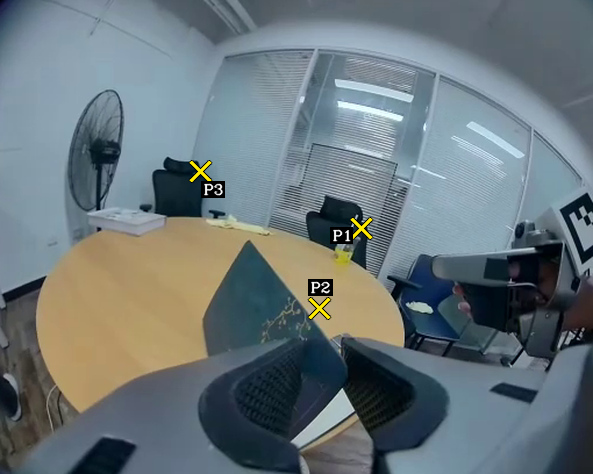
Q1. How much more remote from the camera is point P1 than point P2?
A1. Roughly 0.89 m.

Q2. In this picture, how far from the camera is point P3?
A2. That's 1.71 m.

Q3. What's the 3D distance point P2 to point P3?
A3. approx 1.92 m

